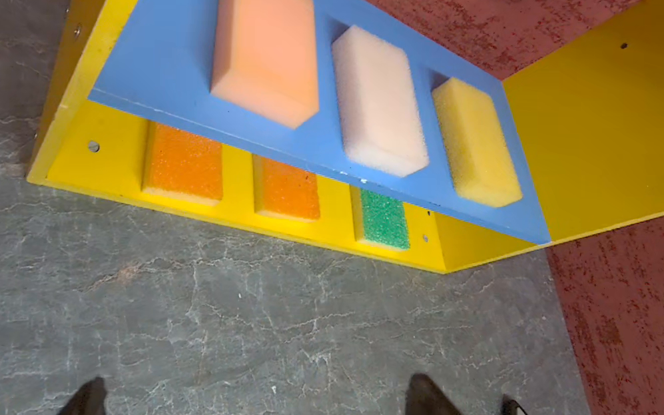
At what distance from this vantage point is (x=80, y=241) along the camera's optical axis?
0.334 m

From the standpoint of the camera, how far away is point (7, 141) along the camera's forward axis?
0.314 m

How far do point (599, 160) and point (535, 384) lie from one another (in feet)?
1.061

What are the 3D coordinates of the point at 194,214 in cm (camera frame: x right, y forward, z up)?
(-12.9, 40.4, -0.6)

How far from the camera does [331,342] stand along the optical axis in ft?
1.572

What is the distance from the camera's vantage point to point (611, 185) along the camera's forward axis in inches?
20.01

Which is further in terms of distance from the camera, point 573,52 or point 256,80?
point 573,52

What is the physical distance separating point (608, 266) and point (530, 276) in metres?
0.148

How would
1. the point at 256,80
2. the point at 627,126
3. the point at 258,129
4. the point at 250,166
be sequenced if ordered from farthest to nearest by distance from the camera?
the point at 627,126 → the point at 250,166 → the point at 258,129 → the point at 256,80

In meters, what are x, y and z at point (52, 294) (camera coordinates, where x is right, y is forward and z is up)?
(-0.207, 0.311, -0.060)

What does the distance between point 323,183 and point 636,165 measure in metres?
0.305

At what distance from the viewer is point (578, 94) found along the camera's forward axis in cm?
54.1

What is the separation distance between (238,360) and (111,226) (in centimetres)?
15.5

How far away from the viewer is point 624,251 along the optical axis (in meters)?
0.838

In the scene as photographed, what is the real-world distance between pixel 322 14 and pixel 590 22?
48.6 centimetres

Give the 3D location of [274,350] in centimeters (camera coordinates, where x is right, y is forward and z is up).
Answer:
(-5.7, 43.0, -12.1)

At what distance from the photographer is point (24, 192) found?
313mm

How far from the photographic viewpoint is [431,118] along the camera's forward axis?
46.3cm

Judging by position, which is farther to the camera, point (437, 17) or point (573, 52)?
point (437, 17)

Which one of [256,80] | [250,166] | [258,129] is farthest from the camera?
[250,166]

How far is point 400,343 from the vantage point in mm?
547

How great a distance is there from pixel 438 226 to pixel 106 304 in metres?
0.443

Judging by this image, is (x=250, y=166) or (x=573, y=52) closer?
(x=250, y=166)
